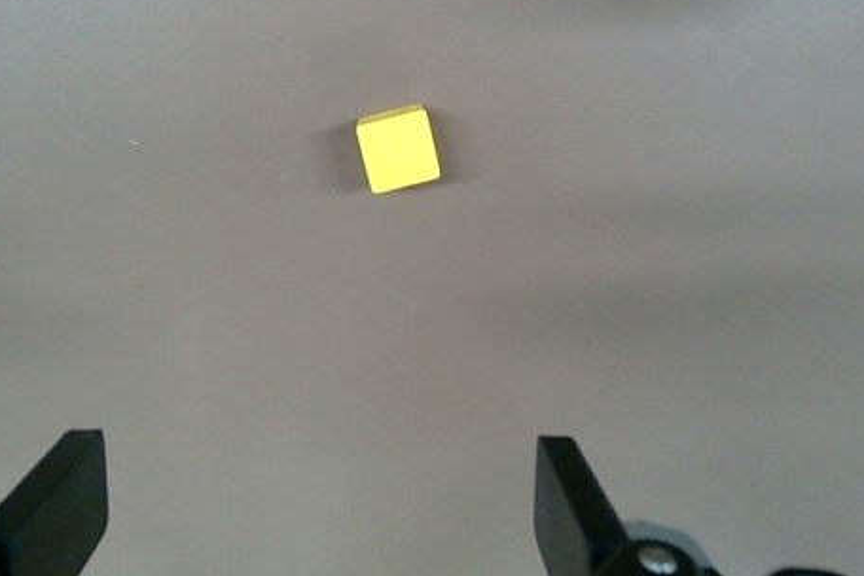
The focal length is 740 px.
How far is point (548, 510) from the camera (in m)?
0.141
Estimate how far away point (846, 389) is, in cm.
60.3
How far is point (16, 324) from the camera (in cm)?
58.3
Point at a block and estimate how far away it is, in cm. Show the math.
Position in the image: (395, 137)
Edge pixels: (388, 110), (407, 185)
Size in the image = sqrt((407 - 388)^2 + (185 - 110)^2) = 77 px
True size: about 5.4 cm
Depth = focal length * true size / size in the image = 740 * 5.4 / 77 = 51.9 cm
